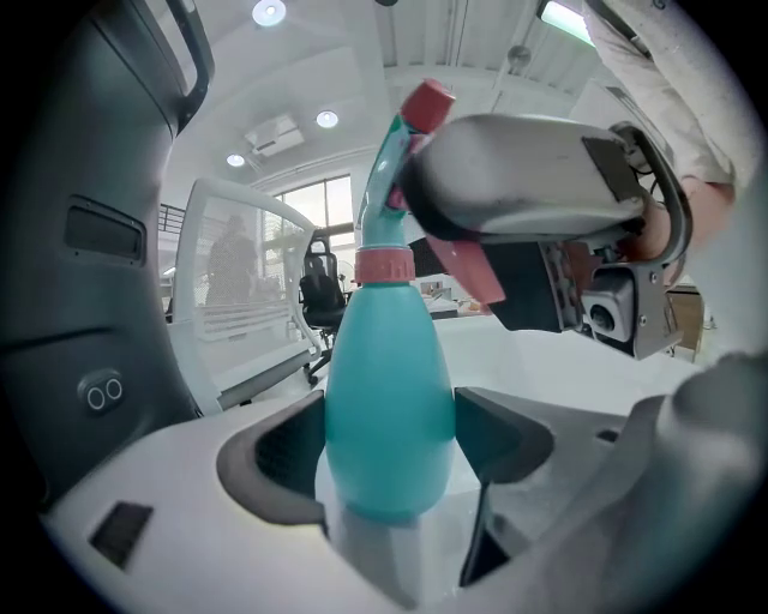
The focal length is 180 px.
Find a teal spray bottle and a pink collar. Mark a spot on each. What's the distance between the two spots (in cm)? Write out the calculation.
Teal spray bottle: pixel (391, 407), depth ≈ 8.1 cm
Pink collar: pixel (387, 266), depth ≈ 9.5 cm
Offset across the image ≈ 7.0 cm
Depth offset = 9.5 - 8.1 = 1.4 cm
Distance = sqrt(offset across the image^2 + depth offset^2) = sqrt(7.0^2 + 1.4^2) = 7.1 cm
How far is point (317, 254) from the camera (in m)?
1.599
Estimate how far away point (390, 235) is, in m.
0.097
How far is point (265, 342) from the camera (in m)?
0.489
